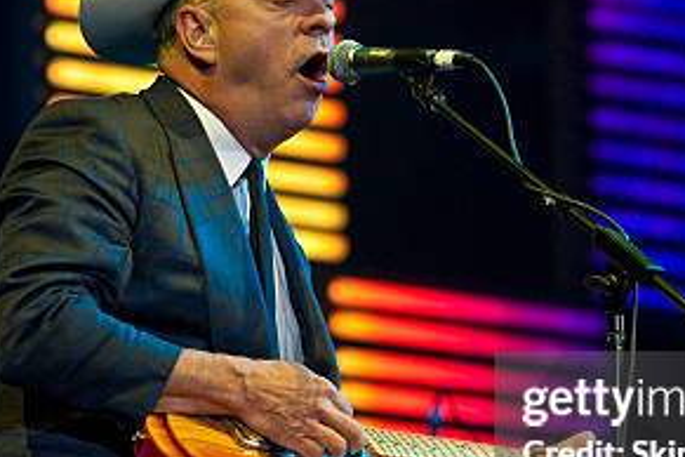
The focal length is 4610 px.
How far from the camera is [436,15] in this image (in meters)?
14.3

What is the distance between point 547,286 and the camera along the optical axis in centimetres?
1408

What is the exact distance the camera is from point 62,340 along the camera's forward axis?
6610 mm

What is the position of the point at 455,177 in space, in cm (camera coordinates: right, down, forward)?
(34, -15, 1400)

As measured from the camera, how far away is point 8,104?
1223 centimetres

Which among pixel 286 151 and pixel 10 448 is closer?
pixel 10 448

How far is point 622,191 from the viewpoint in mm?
14372

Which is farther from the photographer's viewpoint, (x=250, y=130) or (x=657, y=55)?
(x=657, y=55)

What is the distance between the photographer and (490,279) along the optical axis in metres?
14.0

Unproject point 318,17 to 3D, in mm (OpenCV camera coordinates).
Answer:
(-39, -353, 7745)

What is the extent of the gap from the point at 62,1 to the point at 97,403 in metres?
6.15

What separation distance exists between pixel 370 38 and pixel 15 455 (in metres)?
7.03

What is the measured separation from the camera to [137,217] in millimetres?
7115

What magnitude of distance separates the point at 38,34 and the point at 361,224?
4.47 feet

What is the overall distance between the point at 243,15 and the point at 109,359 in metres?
1.18

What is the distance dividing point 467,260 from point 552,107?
2.83ft

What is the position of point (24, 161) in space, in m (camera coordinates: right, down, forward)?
(-0.49, -0.10, 7.08)

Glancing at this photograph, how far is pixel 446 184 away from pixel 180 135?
6.58 metres

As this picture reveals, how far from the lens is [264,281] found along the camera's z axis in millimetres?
7547

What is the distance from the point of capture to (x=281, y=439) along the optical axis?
672cm

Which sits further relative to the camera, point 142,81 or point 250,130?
point 142,81
